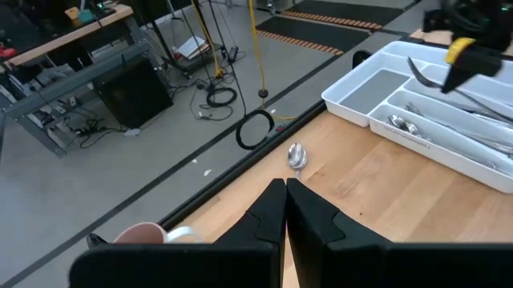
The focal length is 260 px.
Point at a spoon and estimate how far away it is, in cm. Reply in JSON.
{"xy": [298, 159], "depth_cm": 52.6}
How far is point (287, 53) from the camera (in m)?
2.721
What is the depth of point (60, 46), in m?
2.106
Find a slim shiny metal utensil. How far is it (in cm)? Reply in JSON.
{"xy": [495, 114], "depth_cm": 48.3}
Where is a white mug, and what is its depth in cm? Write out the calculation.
Position in the image: (145, 233)
Opposite edges: (121, 233), (195, 233)
Apparent size = 195 − 121 = 74 px
True size ≈ 11.6 cm
Distance from the camera = focal length × true size ÷ apparent size = 260 × 11.6 ÷ 74 = 40.8 cm
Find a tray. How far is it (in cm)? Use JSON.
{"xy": [369, 96], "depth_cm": 62.6}
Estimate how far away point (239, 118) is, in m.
2.108
